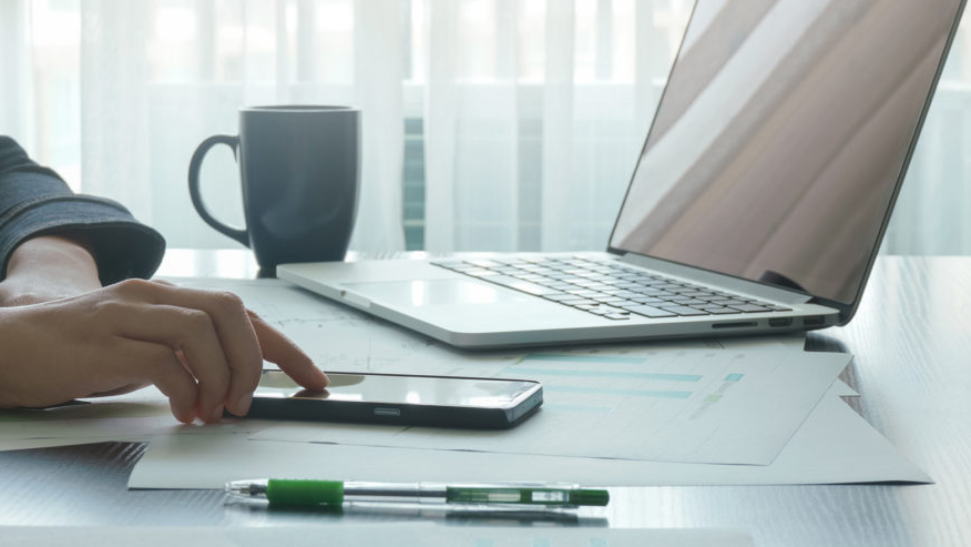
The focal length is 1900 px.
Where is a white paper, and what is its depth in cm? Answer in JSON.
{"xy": [799, 462], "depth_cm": 69.7}
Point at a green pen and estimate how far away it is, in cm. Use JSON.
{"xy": [415, 493], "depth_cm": 65.7}
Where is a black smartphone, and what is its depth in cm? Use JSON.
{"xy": [399, 399], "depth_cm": 73.8}
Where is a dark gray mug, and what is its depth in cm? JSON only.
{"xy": [290, 182], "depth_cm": 107.0}
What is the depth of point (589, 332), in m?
0.859
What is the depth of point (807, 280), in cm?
93.3
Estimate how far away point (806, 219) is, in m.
0.949
